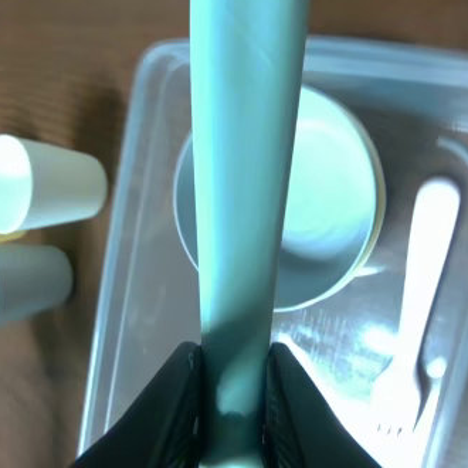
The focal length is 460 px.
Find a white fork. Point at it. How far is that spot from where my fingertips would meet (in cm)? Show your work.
Where the fingertips would meet: pixel (228, 379), depth ≈ 9.5 cm
White fork: pixel (396, 387), depth ≈ 26.5 cm
Ahead = object depth - fingertip depth = 26.5 - 9.5 = 17.0 cm
Right of the fingertips ≈ 9.7 cm
Down from the fingertips ≈ 6.8 cm
Total distance = √(ahead² + right² + down²) = √(17.0² + 9.7² + 6.8²) = 20.7 cm
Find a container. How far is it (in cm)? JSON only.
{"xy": [440, 104], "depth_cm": 25.0}
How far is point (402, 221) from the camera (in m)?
0.263
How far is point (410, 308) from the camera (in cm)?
25.9
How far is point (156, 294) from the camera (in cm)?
28.4
